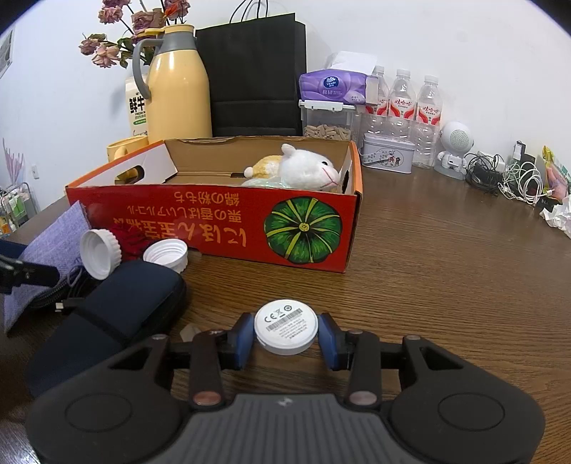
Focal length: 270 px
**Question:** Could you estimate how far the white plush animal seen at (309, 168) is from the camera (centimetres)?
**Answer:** 23.9 cm.

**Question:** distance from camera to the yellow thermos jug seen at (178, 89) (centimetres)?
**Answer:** 39.2 cm.

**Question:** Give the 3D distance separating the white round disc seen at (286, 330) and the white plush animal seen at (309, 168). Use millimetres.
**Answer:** 154 mm.

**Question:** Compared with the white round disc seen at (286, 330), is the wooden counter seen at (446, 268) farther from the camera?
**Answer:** Yes.

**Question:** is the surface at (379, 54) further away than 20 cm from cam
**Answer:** Yes.

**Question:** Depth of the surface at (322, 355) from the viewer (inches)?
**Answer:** 6.1 in.

